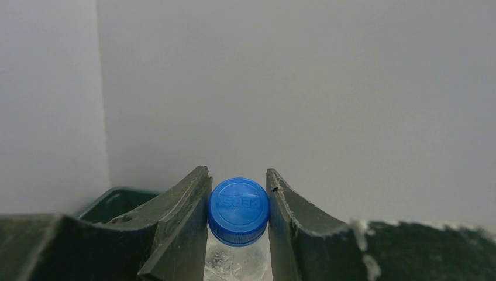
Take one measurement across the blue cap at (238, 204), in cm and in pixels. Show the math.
Real size: about 3.1 cm
Edge pixels: (238, 177), (238, 246)
Size in the image = 246 - 177 = 69 px
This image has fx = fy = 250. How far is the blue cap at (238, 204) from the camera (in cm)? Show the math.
Distance = focal length * real size / size in the image = 250 * 3.1 / 69 = 11.2 cm
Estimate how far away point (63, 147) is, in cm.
44.4
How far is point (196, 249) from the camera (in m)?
0.102
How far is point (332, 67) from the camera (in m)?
0.474
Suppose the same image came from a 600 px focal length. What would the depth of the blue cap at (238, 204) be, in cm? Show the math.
Distance = focal length * real size / size in the image = 600 * 3.1 / 69 = 27.0 cm
